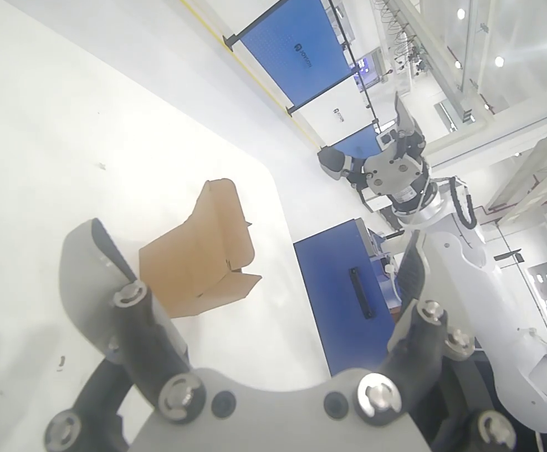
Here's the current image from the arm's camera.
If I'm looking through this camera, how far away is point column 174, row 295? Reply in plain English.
Maybe 0.26 metres.
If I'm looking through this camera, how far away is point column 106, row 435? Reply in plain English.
Maybe 0.07 metres.
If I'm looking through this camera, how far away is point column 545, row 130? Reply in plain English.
Maybe 4.15 metres.
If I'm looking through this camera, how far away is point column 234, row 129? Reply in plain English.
Maybe 2.35 metres.
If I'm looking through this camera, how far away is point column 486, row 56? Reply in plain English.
Maybe 4.47 metres.
